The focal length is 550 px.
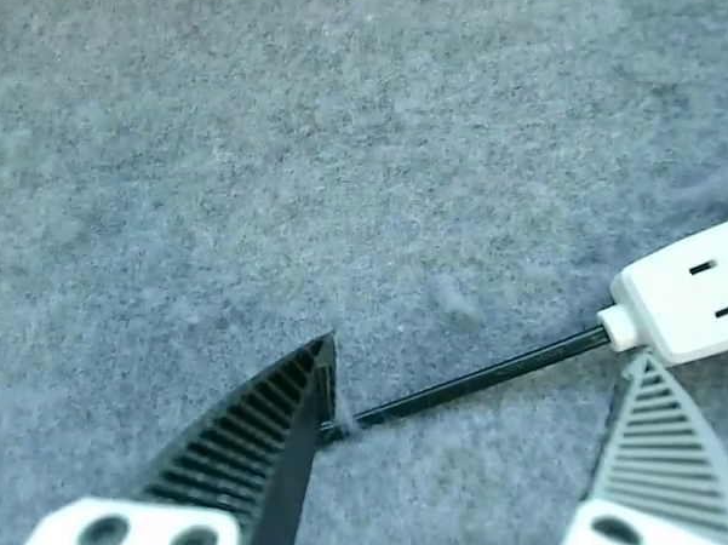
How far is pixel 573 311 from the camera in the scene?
0.16 metres

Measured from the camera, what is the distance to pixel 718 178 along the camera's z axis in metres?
0.16

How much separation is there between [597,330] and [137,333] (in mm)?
148

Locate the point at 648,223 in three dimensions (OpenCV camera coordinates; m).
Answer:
(0.084, -0.015, 0.164)

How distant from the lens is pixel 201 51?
0.736 ft

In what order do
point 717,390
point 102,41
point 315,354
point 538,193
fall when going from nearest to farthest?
point 315,354, point 717,390, point 538,193, point 102,41

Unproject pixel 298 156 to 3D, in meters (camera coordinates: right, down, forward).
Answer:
(-0.024, -0.042, 0.199)

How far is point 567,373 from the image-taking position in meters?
0.16

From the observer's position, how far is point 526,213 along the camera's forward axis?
0.569 feet

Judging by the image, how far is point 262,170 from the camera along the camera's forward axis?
200 mm

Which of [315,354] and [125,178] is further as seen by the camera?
[125,178]

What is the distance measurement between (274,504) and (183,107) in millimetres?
174

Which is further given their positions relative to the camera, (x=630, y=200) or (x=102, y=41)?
(x=102, y=41)

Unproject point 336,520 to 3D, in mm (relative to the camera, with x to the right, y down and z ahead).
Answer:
(-8, 71, 158)

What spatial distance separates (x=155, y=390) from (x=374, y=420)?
75 mm

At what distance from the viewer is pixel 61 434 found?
0.604ft

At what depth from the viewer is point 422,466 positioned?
157mm

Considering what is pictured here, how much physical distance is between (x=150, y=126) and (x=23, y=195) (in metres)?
0.06

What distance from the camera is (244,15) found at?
0.23 m

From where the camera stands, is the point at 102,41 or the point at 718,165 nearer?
the point at 718,165

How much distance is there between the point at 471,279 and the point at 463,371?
29 millimetres

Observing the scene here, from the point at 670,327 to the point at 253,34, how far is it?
183mm

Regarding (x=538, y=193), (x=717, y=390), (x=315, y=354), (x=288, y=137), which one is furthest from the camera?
(x=288, y=137)
